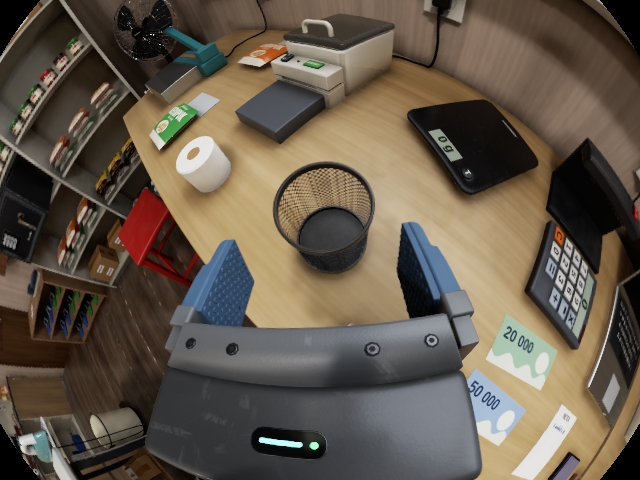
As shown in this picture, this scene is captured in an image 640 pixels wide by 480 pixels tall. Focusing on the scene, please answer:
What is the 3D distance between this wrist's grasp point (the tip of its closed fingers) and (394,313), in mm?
148

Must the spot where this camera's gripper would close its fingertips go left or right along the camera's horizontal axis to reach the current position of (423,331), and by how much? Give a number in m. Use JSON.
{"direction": "right", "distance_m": 0.031}

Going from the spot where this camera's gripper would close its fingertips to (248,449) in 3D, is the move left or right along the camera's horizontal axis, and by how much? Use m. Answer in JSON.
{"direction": "left", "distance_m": 0.017}

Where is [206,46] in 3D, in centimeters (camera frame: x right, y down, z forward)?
(-30.8, -52.6, 38.3)

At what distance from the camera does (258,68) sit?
426 mm

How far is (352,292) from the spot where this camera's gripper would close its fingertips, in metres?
0.128

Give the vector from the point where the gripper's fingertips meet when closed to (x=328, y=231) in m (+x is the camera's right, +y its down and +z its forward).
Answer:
(0.011, -0.020, 0.134)

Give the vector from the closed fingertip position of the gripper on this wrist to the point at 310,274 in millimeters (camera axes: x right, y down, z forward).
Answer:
(-11, 30, 125)

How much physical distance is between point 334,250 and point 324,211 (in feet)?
0.403

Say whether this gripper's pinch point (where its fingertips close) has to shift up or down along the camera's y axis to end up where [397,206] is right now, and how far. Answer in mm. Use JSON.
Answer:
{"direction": "up", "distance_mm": 52}

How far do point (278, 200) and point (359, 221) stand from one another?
115mm

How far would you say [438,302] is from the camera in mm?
74

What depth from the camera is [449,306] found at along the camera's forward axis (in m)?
0.067

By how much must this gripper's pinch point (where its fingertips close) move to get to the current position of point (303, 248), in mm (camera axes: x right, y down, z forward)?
(-12, -3, 32)

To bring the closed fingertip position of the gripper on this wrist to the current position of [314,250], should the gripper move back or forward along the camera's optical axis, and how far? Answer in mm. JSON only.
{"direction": "forward", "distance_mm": 30}

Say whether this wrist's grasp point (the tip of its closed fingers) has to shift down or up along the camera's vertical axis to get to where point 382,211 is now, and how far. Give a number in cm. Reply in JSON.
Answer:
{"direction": "up", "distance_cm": 4.5}

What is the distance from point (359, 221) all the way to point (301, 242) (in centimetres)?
7.4

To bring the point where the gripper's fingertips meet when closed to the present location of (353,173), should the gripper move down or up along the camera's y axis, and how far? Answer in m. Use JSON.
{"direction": "up", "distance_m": 0.065}

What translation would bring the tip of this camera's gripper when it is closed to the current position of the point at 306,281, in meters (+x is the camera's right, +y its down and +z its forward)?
(-0.015, 0.038, 0.123)

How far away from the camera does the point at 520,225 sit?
0.761 ft
